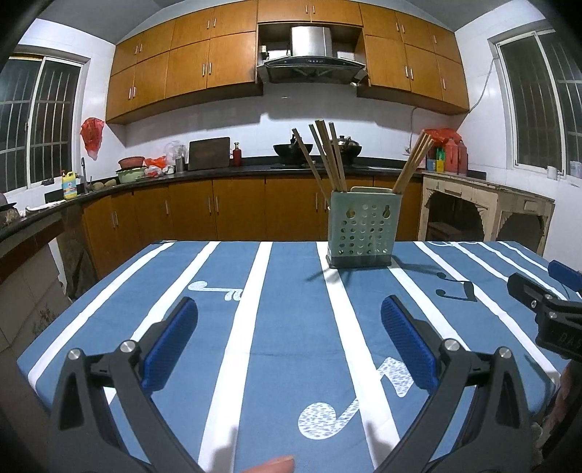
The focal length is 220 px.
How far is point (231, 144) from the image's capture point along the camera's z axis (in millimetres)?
1919

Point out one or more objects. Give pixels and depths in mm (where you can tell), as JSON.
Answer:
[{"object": "stove", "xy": [291, 165]}, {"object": "pale green perforated utensil holder", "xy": [360, 233], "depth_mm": 388}]

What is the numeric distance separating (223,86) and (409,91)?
1548mm

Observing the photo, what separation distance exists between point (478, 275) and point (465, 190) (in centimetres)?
87.5

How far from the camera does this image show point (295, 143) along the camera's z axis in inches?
59.04

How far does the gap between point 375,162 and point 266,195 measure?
1.15 meters

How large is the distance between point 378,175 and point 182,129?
1882 millimetres

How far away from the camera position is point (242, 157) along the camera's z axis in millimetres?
1959

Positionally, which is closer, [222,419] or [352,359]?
[222,419]

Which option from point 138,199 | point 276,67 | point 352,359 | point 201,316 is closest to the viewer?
point 352,359

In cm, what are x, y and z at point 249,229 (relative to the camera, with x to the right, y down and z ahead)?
(-29.7, -6.2, 159.9)

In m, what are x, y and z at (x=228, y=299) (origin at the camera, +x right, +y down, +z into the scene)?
(-0.092, 0.093, 0.314)

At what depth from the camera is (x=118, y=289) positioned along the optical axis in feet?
1.01

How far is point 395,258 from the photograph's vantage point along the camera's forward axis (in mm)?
445

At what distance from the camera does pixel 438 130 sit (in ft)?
5.62

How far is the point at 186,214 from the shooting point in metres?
1.56

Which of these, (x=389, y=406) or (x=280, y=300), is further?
(x=280, y=300)

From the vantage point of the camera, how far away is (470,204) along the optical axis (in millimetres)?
1356
